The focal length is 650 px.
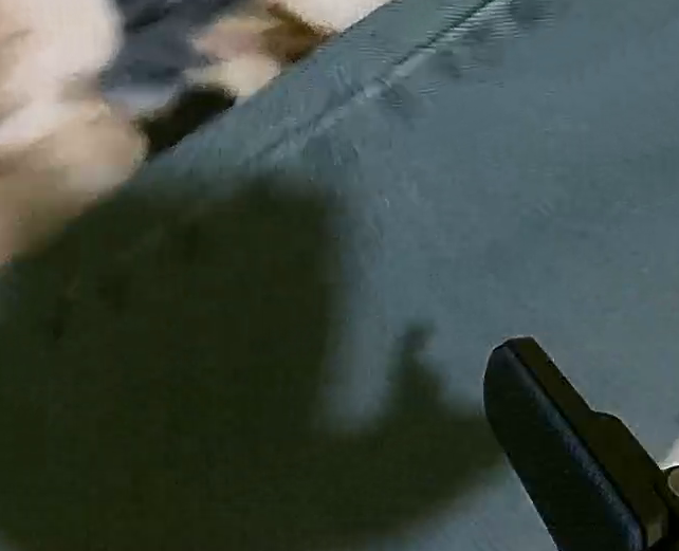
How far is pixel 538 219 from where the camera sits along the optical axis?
0.600 feet

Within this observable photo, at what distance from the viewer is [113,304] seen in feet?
0.544

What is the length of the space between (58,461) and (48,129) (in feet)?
0.319

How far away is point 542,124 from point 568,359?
7.2cm

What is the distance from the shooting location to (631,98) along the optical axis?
18.2 cm

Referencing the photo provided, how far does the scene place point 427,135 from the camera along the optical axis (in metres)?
0.171

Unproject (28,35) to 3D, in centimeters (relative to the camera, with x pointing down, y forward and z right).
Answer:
(-5.9, 14.1, -7.8)

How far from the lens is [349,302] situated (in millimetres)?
177

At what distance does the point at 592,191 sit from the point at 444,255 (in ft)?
0.168

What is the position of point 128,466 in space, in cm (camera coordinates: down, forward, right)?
(5.8, 17.8, -5.9)

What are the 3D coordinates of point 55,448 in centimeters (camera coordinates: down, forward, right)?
(5.4, 17.3, -8.0)

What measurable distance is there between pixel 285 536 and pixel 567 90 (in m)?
0.157

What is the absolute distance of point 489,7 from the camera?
0.545 ft

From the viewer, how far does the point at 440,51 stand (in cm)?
16.6

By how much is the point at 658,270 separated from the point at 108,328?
0.556 ft

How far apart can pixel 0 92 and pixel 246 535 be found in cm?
14.7

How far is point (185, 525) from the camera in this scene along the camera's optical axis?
18.5 cm

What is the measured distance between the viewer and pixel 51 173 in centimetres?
15.3
